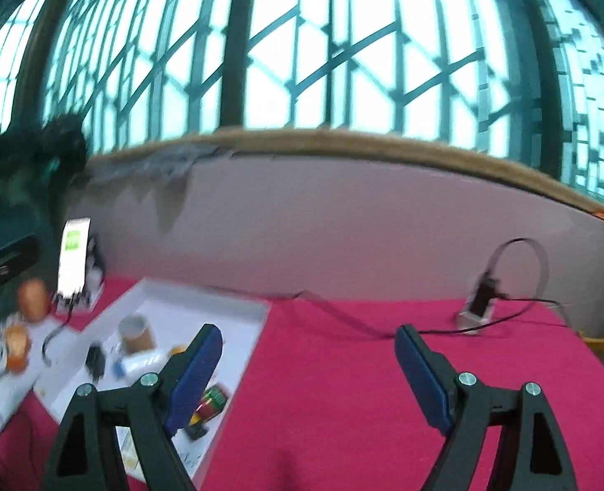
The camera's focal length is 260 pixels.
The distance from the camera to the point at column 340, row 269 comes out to 45 centimetres.
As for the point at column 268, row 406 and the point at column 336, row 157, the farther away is the point at column 336, row 157.
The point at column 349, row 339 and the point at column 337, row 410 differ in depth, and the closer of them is the point at column 337, row 410.
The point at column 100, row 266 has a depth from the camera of 42 centimetres.
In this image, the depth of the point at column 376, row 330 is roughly 38 centimetres.
